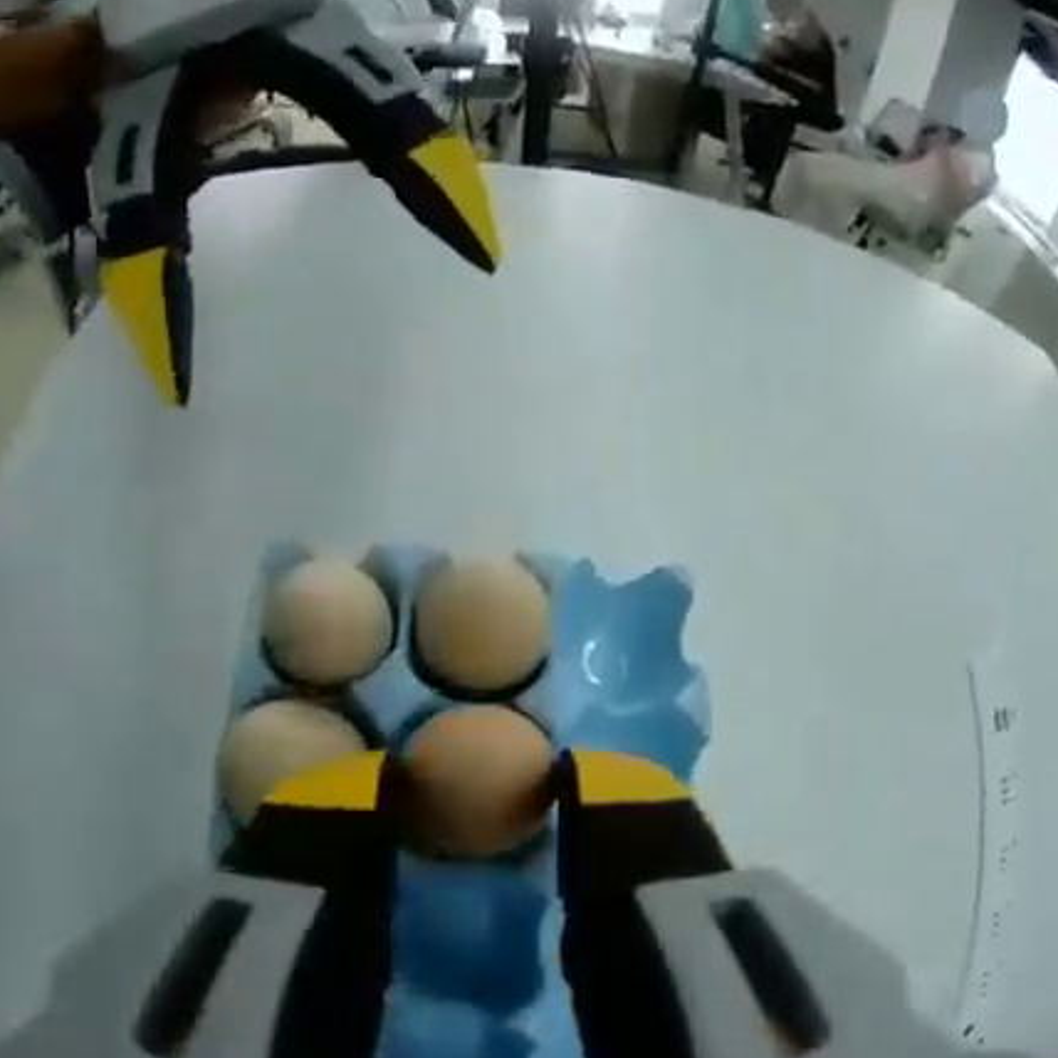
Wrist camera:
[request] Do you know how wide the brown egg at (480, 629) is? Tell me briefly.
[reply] Maybe 4 centimetres.
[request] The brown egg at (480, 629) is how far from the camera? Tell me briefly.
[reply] 14 centimetres from the camera.
